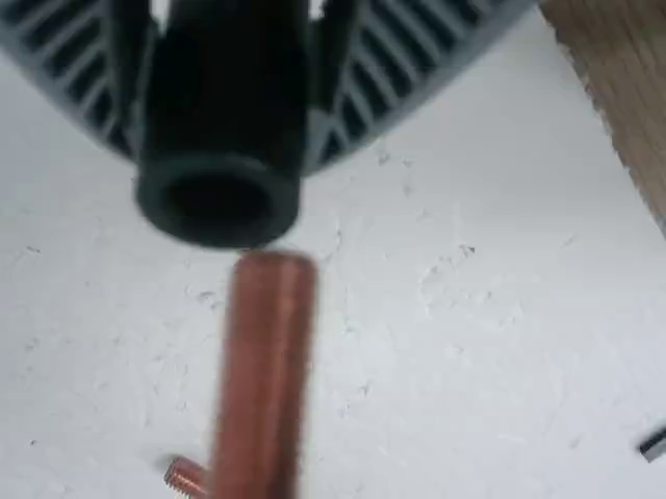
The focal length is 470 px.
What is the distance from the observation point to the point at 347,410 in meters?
0.220

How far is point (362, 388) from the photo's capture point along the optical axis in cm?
22.3

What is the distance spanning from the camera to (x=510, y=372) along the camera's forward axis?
217 mm

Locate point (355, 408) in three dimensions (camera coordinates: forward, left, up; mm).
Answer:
(221, -13, -77)

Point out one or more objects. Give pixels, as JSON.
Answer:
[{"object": "black cylindrical sleeve", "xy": [220, 136]}]

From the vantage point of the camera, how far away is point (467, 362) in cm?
21.8

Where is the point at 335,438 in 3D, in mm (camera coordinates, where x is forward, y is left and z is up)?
(217, -4, -90)

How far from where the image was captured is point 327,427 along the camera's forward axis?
0.218 m

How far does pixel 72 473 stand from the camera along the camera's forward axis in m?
0.223

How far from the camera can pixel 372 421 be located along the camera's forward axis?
0.220 metres

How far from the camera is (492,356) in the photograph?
217mm
